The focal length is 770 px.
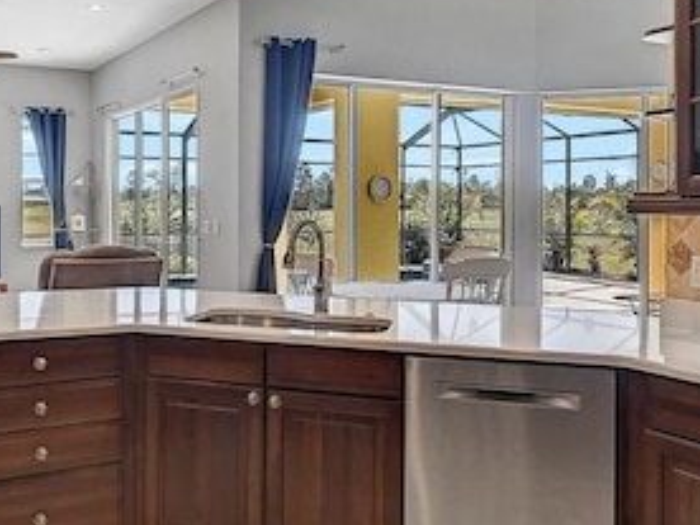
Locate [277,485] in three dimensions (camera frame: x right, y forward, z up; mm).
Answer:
(-257, 2648, -747)

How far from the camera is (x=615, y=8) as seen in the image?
644 centimetres

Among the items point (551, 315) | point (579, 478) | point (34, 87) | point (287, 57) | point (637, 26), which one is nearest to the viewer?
point (579, 478)

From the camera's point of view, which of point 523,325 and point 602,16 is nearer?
point 523,325

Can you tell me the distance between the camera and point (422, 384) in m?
2.52

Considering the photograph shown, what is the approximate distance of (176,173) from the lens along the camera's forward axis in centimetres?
679

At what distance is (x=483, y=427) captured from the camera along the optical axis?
250cm

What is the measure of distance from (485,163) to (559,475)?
14.7ft

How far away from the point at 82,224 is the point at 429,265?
4321mm

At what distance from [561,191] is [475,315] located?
3927mm

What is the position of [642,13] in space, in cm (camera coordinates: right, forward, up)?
(222, 643, 195)

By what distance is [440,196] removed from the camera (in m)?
6.50

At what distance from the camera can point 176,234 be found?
6743 mm

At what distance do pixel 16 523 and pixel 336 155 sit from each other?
4.06 m

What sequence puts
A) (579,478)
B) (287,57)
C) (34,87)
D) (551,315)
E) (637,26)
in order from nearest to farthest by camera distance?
(579,478), (551,315), (287,57), (637,26), (34,87)

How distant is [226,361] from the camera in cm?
264

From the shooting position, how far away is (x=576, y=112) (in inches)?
268

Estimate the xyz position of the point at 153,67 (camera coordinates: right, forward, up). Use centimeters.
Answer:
(-182, 687, 181)

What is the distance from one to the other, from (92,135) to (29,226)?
4.36ft

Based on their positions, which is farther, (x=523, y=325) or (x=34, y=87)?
(x=34, y=87)

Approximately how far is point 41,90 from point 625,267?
6.33 m

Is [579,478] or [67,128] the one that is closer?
[579,478]

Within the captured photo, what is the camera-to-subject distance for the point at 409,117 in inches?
251
